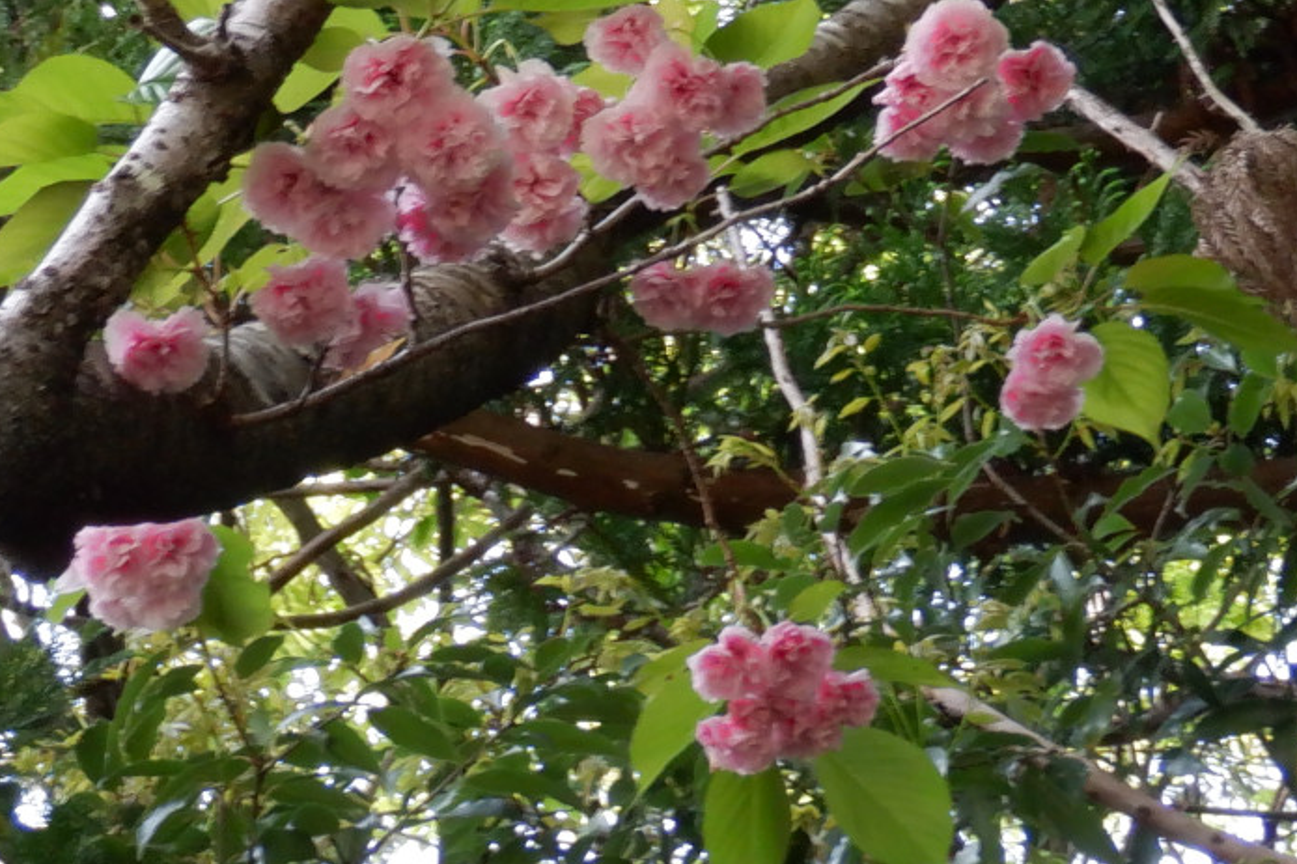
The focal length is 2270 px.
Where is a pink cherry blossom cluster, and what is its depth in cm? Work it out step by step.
Pixel: (428, 161)
Opposite edges: (245, 180), (577, 139)
Apparent span = √((577 − 245)² + (180 − 139)²) = 335 px
Real span ≈ 14.6 cm
Distance = focal length × real span ÷ apparent span = 2270 × 14.6 ÷ 335 = 98.9 cm
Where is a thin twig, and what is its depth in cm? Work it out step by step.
Pixel: (594, 282)
Opposite edges: (230, 422), (980, 86)
Apparent span = √((980 − 230)² + (422 − 86)²) = 822 px
Real span ≈ 36.0 cm
Distance = focal length × real span ÷ apparent span = 2270 × 36.0 ÷ 822 = 99.4 cm
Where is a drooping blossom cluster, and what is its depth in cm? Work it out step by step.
Pixel: (665, 109)
Opposite edges: (641, 6), (685, 202)
Apparent span = √((685 − 641)² + (202 − 6)²) = 201 px
Real span ≈ 9.2 cm
Distance = focal length × real span ÷ apparent span = 2270 × 9.2 ÷ 201 = 103.9 cm
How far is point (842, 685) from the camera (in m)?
1.07
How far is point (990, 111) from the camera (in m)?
1.10
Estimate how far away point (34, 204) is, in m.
1.05
